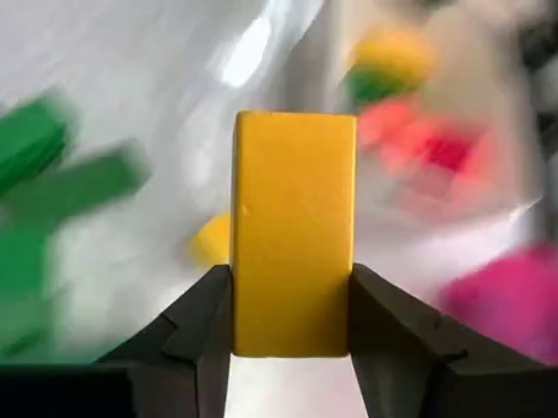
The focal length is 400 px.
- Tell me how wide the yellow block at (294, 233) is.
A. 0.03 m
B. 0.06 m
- A.
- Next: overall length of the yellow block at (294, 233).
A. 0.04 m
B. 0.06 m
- B.
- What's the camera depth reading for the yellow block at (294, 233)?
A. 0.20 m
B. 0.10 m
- B.
